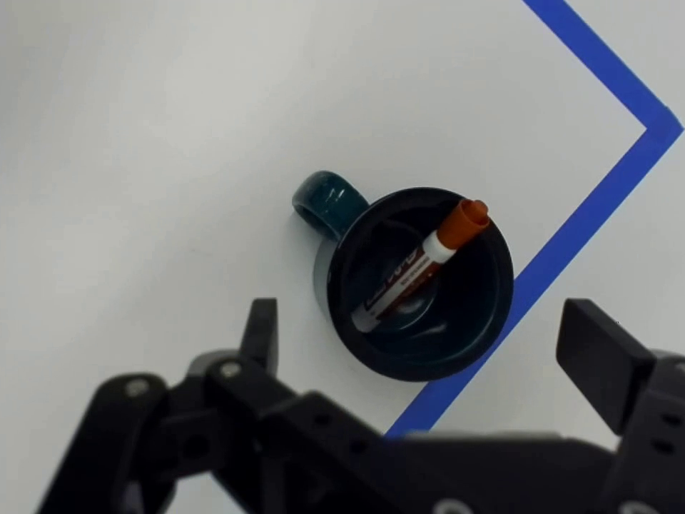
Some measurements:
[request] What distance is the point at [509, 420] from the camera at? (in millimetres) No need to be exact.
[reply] 396
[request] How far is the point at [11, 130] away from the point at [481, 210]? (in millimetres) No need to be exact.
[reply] 285
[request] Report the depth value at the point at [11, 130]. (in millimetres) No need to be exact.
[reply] 317
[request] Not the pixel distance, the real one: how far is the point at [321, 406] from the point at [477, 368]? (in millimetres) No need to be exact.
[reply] 316
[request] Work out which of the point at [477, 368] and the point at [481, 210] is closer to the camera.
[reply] point at [481, 210]
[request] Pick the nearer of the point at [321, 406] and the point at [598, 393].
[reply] point at [321, 406]
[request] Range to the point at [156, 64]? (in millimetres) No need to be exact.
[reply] 333
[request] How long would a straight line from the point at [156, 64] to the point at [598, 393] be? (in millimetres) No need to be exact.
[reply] 313
